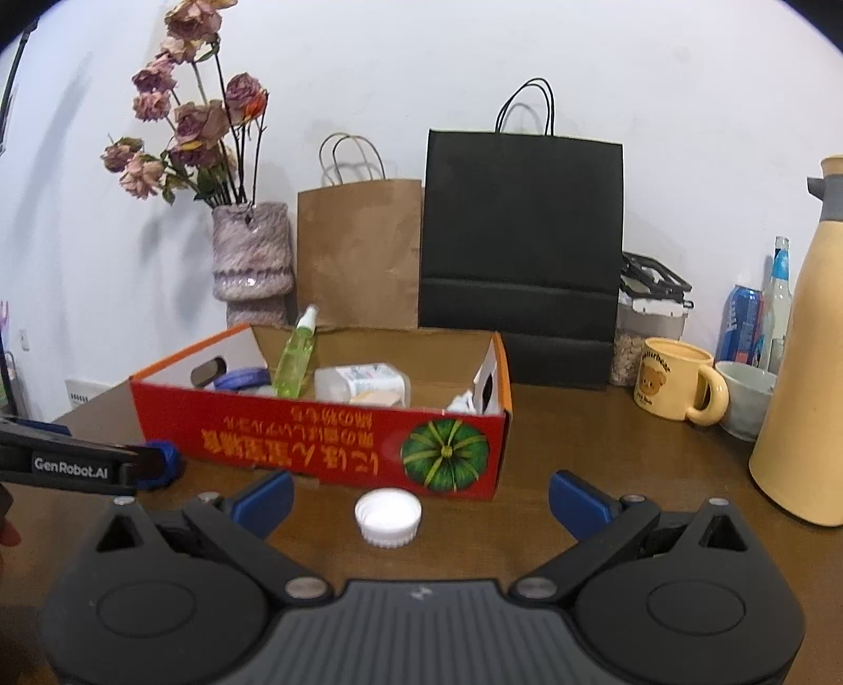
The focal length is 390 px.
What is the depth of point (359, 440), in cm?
26.3
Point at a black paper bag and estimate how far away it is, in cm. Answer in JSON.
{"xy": [522, 234], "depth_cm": 44.7}
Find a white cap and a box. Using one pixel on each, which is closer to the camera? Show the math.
White cap: at (388, 515), depth ≈ 23.0 cm
Box: at (420, 448), depth ≈ 25.9 cm
Depths: 23.0 < 25.9
Closer: white cap
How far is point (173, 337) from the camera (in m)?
0.733
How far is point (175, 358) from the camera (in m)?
0.349
